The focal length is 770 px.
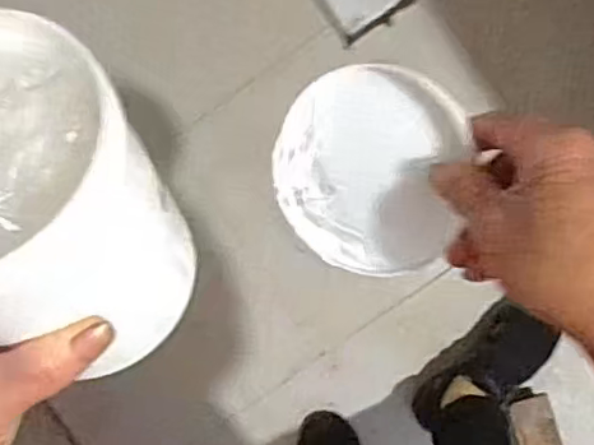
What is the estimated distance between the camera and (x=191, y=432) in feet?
3.754

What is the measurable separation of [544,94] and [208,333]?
1.963 feet

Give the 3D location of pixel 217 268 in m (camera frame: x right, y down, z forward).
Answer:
(-0.118, 0.069, 1.149)

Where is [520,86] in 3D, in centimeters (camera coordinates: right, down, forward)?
(32.3, -19.5, 112.5)

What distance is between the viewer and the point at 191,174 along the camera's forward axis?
3.741ft

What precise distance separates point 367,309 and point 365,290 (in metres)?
0.028

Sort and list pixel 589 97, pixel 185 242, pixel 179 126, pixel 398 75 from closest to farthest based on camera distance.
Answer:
pixel 185 242, pixel 398 75, pixel 589 97, pixel 179 126

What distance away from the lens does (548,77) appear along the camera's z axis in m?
1.095

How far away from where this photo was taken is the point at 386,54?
108.2 centimetres

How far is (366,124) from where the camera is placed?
1.415 feet

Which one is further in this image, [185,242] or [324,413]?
[324,413]

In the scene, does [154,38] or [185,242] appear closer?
[185,242]

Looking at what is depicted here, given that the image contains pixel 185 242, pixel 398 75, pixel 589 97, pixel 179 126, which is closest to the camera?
pixel 185 242

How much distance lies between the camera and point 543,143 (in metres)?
0.353

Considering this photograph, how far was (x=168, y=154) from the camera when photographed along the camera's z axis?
46.47 inches

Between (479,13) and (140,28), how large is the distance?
0.510 m

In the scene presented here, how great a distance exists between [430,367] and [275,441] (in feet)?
0.827

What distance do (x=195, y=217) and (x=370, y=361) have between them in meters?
0.332

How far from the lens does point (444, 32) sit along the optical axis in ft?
3.583

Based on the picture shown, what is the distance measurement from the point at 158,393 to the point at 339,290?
1.043 ft

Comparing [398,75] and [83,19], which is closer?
[398,75]

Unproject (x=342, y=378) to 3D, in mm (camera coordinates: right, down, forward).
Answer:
(66, 228, 1111)

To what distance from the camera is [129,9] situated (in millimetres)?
1213
